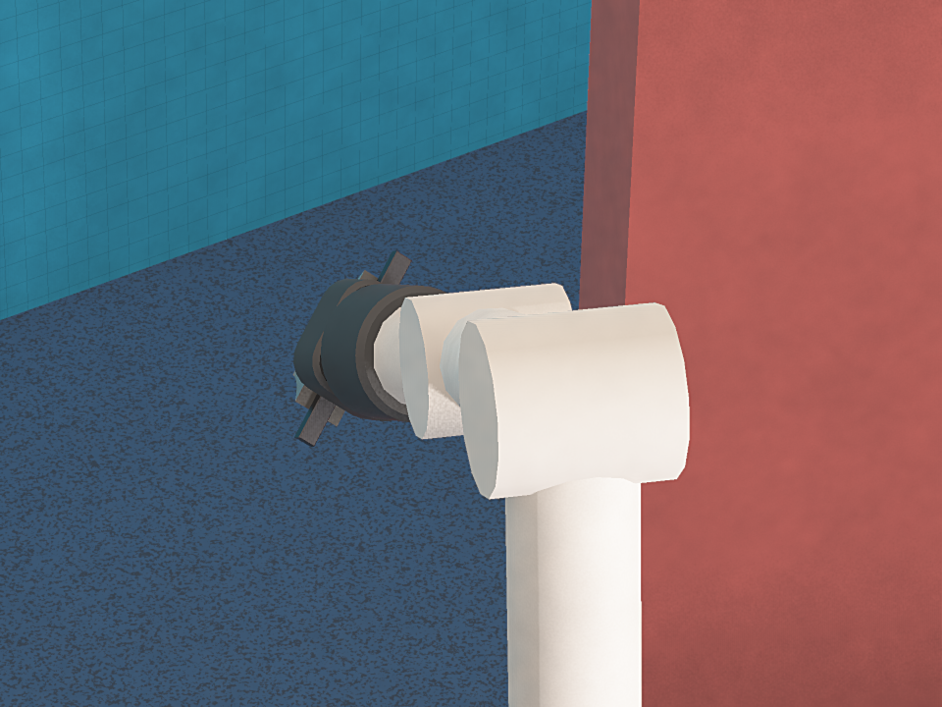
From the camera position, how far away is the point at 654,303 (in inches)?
54.88

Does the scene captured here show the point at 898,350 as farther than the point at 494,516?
No

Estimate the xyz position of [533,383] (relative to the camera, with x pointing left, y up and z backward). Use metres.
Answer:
(-0.021, -0.010, -1.355)

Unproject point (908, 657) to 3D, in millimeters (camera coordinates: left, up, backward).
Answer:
(-299, -208, -2733)

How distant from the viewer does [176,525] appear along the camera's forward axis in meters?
3.764

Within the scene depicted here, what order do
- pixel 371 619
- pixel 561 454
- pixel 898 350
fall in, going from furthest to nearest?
pixel 371 619, pixel 898 350, pixel 561 454

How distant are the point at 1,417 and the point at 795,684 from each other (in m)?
1.384

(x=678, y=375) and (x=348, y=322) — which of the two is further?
(x=348, y=322)

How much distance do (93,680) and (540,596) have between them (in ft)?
7.206

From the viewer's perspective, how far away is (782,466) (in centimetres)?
263.1

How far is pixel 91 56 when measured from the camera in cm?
400.8

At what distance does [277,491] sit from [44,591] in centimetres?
27.0

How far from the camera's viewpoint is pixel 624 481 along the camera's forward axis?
138.2cm

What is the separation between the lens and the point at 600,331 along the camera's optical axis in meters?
1.369

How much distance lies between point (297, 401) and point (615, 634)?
490 millimetres

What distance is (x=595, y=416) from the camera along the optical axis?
1359mm

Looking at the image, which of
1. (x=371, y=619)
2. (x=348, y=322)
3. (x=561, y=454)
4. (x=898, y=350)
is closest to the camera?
(x=561, y=454)

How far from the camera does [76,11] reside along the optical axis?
3971 mm

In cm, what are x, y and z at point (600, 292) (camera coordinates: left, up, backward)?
(-8.4, 4.0, -261.5)

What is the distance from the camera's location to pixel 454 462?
3.869 m

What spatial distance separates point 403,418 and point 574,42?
2667 mm

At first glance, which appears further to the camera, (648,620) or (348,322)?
(648,620)

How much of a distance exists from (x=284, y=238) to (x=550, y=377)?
2.893m
